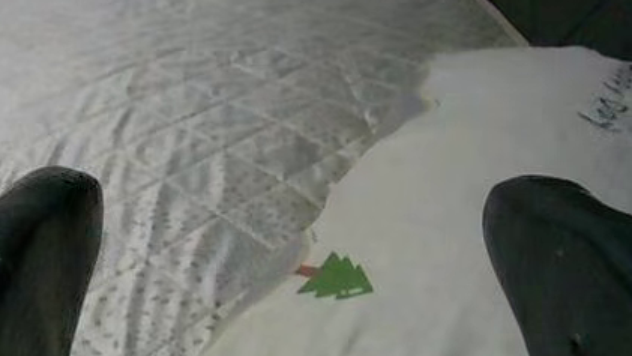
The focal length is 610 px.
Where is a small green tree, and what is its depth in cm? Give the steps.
Pixel: (337, 278)
Edge pixels: (299, 275), (367, 275)
Size in pixels = 367 - 299 = 68 px
Physical size ≈ 4.6 cm
Distance = focal length × physical size / size in pixels = 610 × 4.6 / 68 = 41.3 cm
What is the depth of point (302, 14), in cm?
114.8
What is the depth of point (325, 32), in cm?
107.7
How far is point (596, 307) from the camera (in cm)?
7.2
